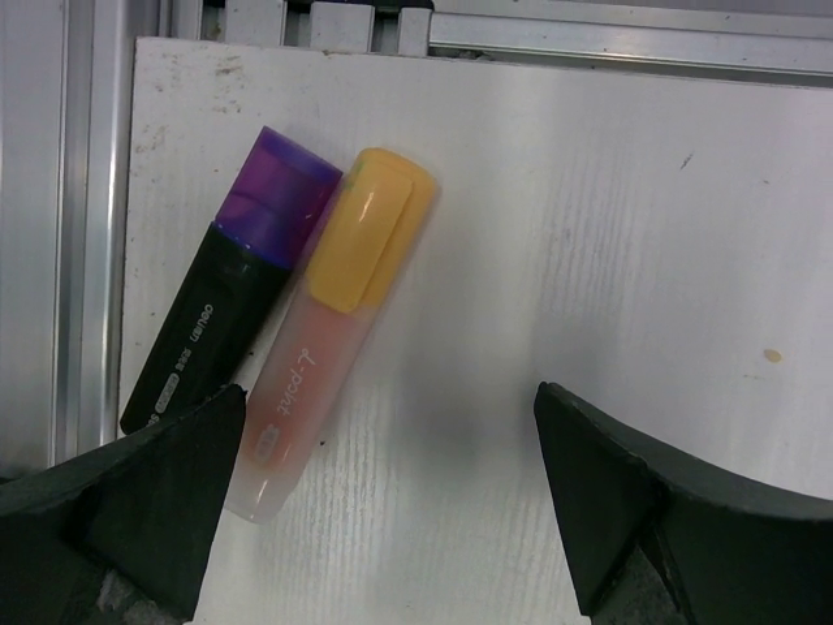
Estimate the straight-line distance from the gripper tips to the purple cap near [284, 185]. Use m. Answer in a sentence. Right now, the purple cap near [284, 185] is 0.068 metres from the gripper tips.
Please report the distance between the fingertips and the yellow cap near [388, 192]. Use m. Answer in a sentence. Measured from the fingertips, the yellow cap near [388, 192] is 0.059 metres away.
